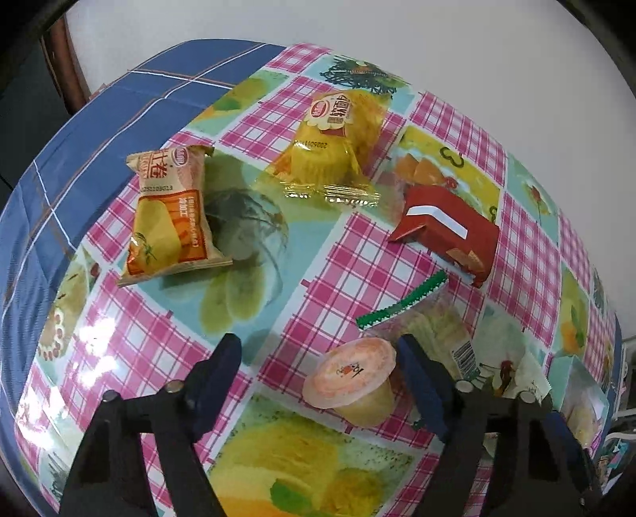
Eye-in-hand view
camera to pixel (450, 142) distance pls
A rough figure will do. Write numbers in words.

eight inches

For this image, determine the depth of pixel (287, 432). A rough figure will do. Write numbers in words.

five inches

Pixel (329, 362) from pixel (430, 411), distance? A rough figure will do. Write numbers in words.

two inches

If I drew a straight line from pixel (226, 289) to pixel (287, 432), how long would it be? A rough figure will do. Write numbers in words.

four inches

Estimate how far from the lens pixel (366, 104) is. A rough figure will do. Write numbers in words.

five inches

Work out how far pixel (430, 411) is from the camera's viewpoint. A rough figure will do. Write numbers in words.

three inches

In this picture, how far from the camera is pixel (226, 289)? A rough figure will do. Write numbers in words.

five inches

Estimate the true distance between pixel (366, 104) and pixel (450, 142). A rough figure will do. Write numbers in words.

four inches

